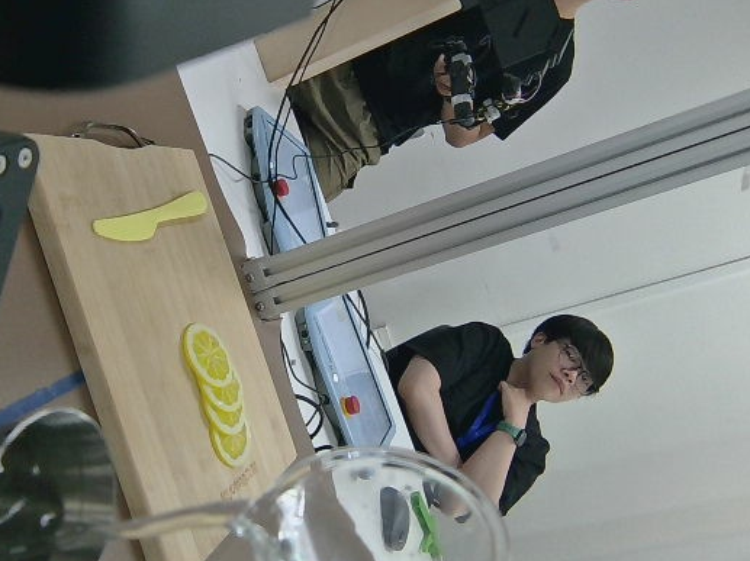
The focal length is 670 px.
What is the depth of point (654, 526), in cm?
250.3
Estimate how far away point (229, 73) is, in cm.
116.1
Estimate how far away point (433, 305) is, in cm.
262.8
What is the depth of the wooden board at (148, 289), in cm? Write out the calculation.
Physical span ≈ 29.7 cm
Opposite edges: (100, 143), (218, 499)
Apparent span = √((218 - 100)² + (499 - 143)²) = 375 px
Depth = focal length · physical span / apparent span = 670 · 29.7 / 375 = 53.1 cm
